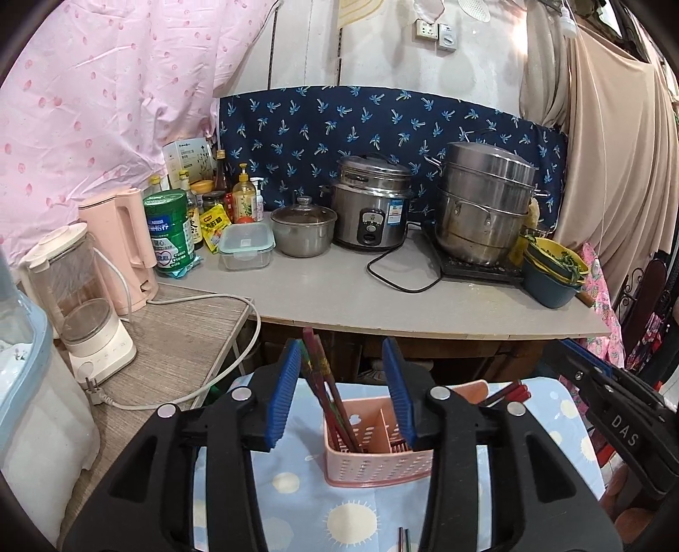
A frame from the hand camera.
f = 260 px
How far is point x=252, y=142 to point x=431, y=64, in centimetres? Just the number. 79.3
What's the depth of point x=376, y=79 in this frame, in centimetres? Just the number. 80.6
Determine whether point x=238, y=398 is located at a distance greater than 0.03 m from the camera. Yes
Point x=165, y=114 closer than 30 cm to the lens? No
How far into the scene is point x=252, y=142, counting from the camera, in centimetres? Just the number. 89.3
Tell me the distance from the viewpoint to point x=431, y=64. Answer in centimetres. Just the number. 74.5
